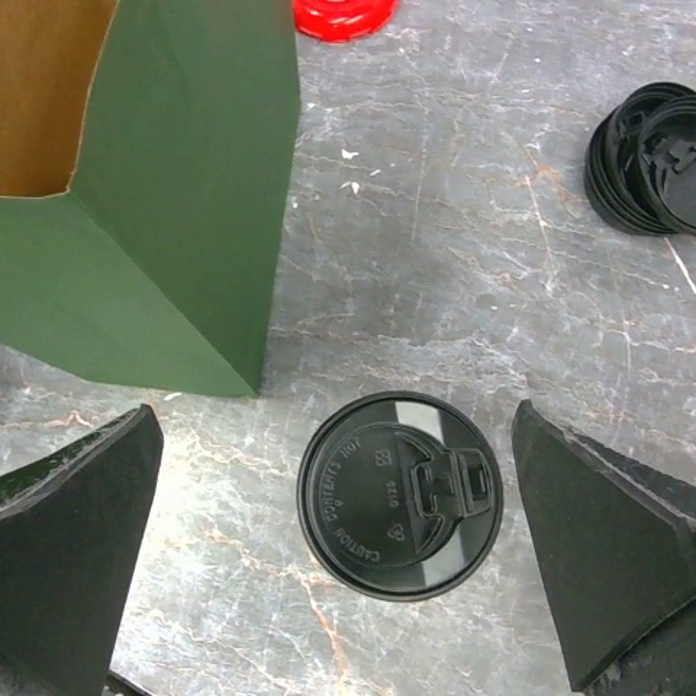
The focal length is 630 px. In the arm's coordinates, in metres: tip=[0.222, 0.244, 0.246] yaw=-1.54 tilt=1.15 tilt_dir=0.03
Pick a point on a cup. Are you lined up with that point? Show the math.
Cup: at (400, 495)
Where the gripper would land, going straight down: (340, 462)
Offset right in the image ~ 0.025 m
Offset up in the image ~ -0.014 m
Image right, in the arm's axes = (cos(yaw), sin(yaw)) = (cos(-1.54), sin(-1.54)) = (0.031, -1.000)
Image up, in the arm's axes = (-sin(yaw), cos(yaw)) = (1.000, 0.031)
Move = offset right * image right + offset up * image up = 0.025 * (0.031, -1.000) + (-0.014) * (1.000, 0.031) = (-0.013, -0.025) m
Goal = tip + move = (0.222, 0.244) + (-0.013, -0.025) = (0.209, 0.219) m
Distance to move = sqrt((-0.013)**2 + (-0.025)**2) = 0.028 m
Lined up (within 0.02 m)? 0.028 >= 0.02, so no
